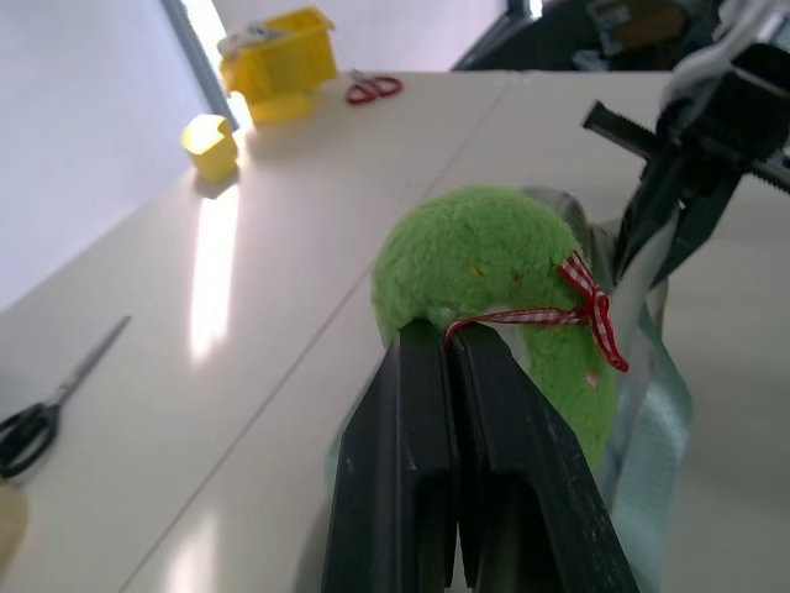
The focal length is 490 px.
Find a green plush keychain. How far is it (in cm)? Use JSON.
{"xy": [475, 252], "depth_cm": 10.1}
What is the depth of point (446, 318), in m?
0.098
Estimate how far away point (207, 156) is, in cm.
65.1
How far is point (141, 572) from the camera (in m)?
0.302
